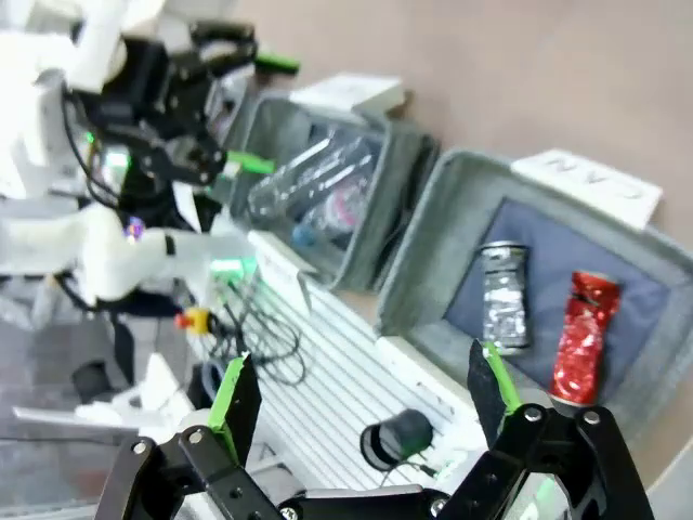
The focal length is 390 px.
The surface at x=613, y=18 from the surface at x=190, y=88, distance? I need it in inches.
approximately 18.2 inches

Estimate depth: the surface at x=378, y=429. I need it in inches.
approximately 23.2 inches

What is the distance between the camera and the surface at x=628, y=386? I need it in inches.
approximately 12.0 inches

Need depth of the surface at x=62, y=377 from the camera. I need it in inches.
approximately 114.5 inches

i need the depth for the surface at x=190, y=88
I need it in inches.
approximately 9.4 inches

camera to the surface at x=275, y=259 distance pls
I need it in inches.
approximately 20.6 inches

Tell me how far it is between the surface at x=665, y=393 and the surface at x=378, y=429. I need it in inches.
approximately 17.5 inches

